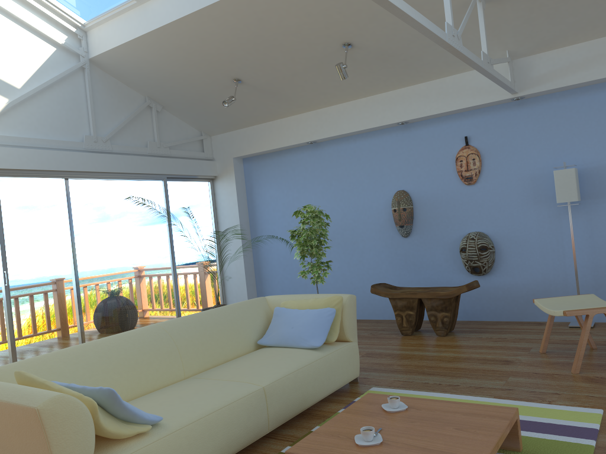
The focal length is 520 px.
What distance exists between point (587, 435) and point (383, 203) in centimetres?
375

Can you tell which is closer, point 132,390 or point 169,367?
point 132,390

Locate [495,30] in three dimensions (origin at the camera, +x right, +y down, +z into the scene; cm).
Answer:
(170, -174, 464)

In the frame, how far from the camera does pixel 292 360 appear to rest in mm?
3254

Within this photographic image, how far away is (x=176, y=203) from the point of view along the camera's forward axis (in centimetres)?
668

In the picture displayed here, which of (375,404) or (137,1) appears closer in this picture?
(375,404)

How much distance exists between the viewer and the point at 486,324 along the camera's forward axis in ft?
17.4

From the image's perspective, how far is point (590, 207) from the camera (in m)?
4.89

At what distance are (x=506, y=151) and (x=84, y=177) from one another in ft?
14.4

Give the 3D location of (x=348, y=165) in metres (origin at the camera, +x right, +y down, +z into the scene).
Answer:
(0.54, -0.74, 6.29)

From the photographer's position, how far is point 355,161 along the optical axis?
20.4 ft

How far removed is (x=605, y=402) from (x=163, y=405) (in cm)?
244

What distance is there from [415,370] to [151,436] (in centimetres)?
229

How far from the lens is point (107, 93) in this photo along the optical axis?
5.95 metres

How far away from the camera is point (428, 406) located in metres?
2.63

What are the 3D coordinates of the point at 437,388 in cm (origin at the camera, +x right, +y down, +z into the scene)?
(90, 109, 352)

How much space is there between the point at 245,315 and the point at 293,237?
71.9 inches

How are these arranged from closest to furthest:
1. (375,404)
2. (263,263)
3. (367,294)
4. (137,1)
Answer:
(375,404) < (137,1) < (367,294) < (263,263)

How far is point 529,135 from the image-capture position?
5.14 metres

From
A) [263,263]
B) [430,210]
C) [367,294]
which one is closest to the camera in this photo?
[430,210]

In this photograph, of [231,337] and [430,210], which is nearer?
[231,337]

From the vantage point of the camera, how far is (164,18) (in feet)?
16.5

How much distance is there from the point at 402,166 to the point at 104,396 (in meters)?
4.42
